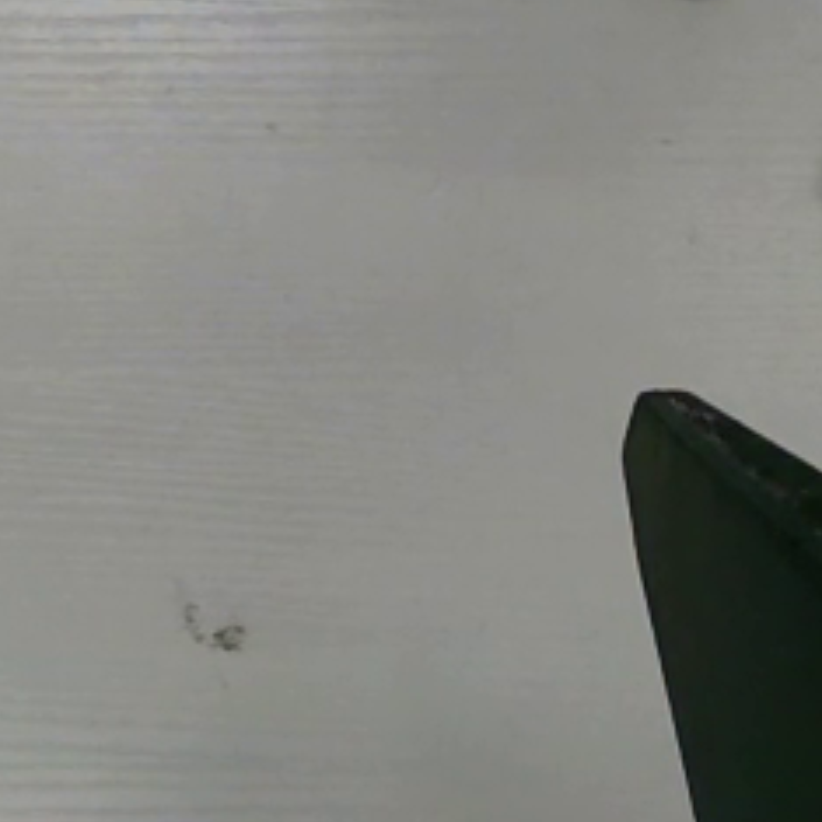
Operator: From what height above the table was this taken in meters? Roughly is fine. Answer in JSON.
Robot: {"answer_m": 0.35}
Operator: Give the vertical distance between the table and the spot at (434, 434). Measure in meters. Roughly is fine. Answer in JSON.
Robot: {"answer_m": 0.00}
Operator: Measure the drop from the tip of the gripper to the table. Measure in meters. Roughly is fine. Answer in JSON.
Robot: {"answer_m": 0.20}
